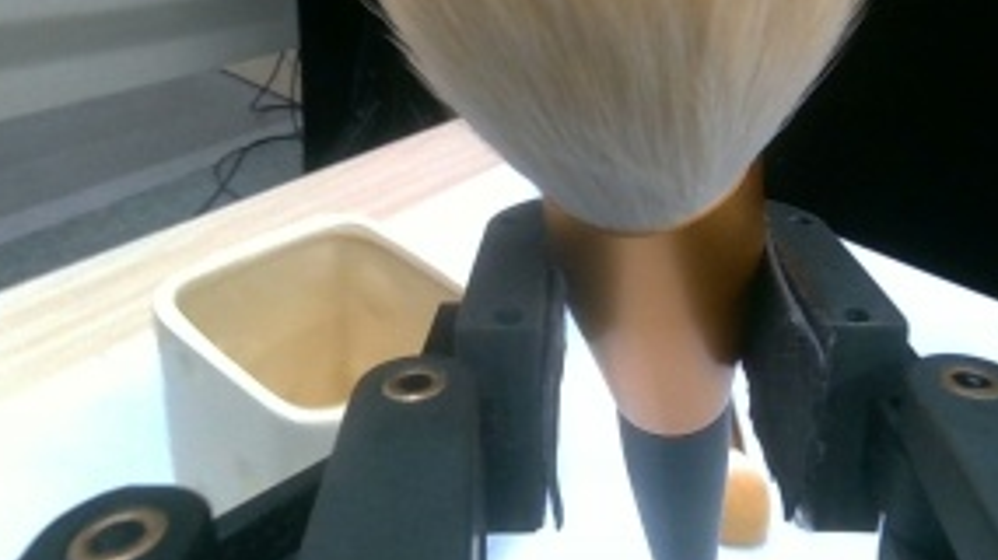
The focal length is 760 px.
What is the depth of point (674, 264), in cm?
8.4
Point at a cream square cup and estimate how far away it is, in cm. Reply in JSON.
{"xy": [313, 302], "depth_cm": 27.7}
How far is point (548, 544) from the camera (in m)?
0.298
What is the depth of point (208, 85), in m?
2.009
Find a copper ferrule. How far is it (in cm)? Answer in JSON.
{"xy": [656, 285], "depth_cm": 8.6}
